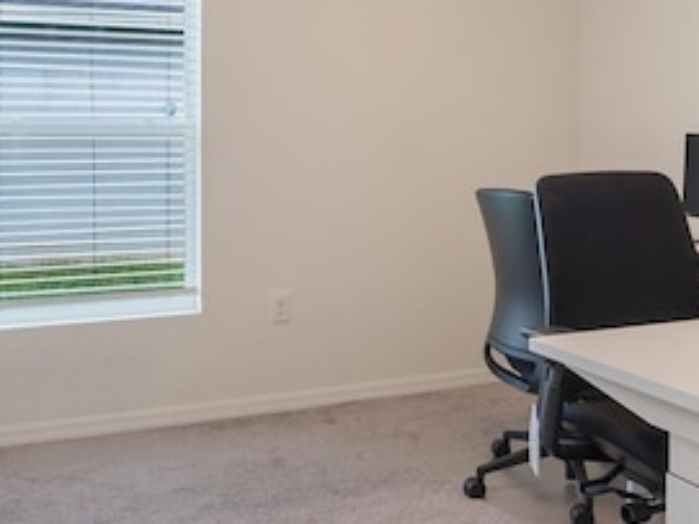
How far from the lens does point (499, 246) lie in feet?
9.24

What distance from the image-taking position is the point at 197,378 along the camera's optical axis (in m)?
3.73

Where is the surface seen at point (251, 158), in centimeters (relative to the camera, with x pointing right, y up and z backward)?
(-43, 46, -370)

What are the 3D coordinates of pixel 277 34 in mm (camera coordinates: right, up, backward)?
(-319, 1015, -3665)

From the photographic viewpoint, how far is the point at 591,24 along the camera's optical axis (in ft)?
13.6

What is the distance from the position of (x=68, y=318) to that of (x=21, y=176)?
606mm

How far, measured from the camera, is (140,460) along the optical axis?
3319 millimetres

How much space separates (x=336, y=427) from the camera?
3628 mm

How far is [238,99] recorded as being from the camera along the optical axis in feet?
12.0

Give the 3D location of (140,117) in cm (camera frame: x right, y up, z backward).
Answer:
(-88, 62, -358)

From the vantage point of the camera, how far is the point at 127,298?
372 centimetres

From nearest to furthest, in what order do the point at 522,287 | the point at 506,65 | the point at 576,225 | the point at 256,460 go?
the point at 576,225
the point at 522,287
the point at 256,460
the point at 506,65

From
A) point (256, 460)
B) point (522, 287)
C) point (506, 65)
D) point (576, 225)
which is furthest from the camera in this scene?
point (506, 65)

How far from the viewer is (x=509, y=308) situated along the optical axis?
2.80 metres

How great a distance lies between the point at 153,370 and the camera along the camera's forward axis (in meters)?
3.66

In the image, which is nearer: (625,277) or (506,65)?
(625,277)

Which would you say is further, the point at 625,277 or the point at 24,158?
the point at 24,158

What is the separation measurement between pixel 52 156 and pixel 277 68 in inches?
39.5

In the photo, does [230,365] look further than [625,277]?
Yes

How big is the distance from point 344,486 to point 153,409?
3.42ft

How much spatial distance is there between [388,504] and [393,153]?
1683mm

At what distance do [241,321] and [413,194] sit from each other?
1.00 m

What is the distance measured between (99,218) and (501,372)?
71.7 inches
